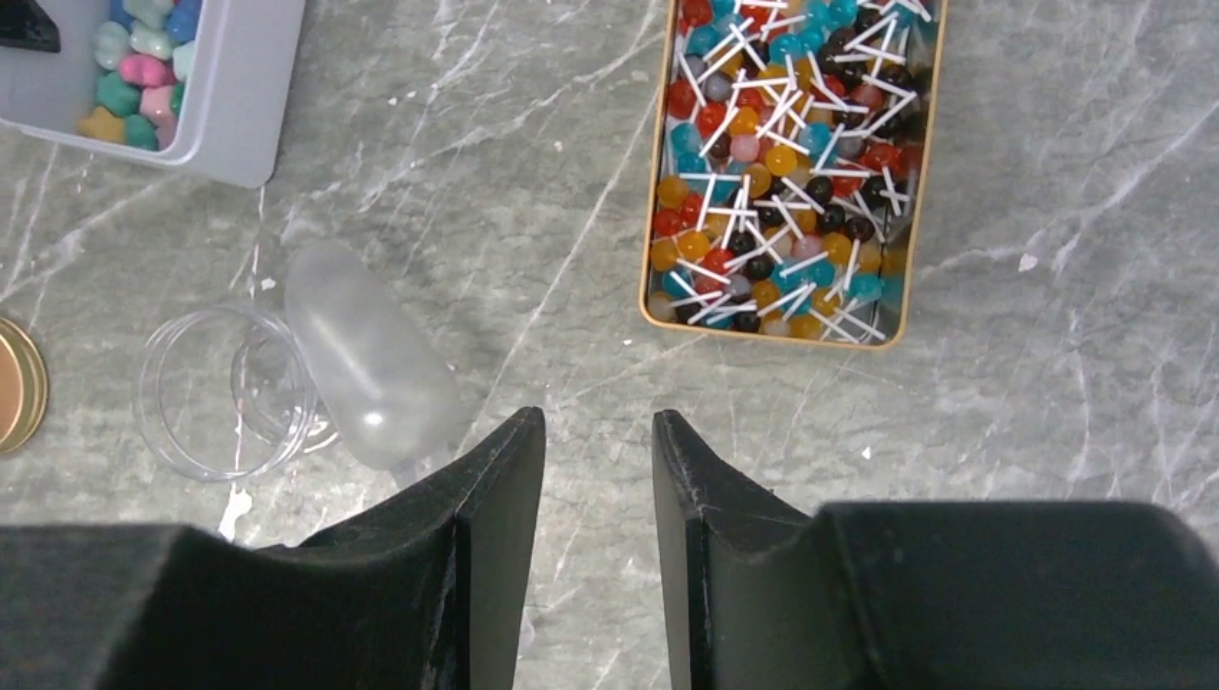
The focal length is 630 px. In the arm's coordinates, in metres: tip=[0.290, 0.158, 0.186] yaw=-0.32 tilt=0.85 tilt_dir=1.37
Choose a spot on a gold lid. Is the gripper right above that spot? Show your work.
Gold lid: pixel (23, 370)
Going straight down, the gripper lands at: (656, 370)
Gap right in the picture ≈ -0.356 m
Gap up in the picture ≈ -0.003 m
Picture right, in the arm's axes = (cos(yaw), sin(yaw)) = (cos(-0.32), sin(-0.32)) = (0.949, -0.315)
Picture up, in the arm's axes = (-sin(yaw), cos(yaw)) = (0.315, 0.949)
Move = gap right * picture right + gap up * picture up = -0.356 * (0.949, -0.315) + (-0.003) * (0.315, 0.949) = (-0.339, 0.109) m
Target = tip + move = (0.290, 0.158) + (-0.339, 0.109) = (-0.049, 0.267) m
Length of the move = sqrt((-0.339)^2 + 0.109^2) = 0.356 m
Lined up (within 0.02 m)? 0.356 >= 0.02, so no
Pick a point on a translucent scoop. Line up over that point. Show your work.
Translucent scoop: pixel (378, 373)
Going straight down, the gripper lands at: (656, 370)
Gap right in the picture ≈ -0.139 m
Gap up in the picture ≈ -0.002 m
Picture right, in the arm's axes = (cos(yaw), sin(yaw)) = (cos(-0.32), sin(-0.32)) = (0.949, -0.315)
Picture up, in the arm's axes = (-sin(yaw), cos(yaw)) = (0.315, 0.949)
Move = gap right * picture right + gap up * picture up = -0.139 * (0.949, -0.315) + (-0.002) * (0.315, 0.949) = (-0.133, 0.042) m
Target = tip + move = (0.290, 0.158) + (-0.133, 0.042) = (0.157, 0.200) m
Length of the move = sqrt((-0.133)^2 + 0.042^2) = 0.139 m
Lined up before the move (within 0.02 m)? 0.139 >= 0.02, so no
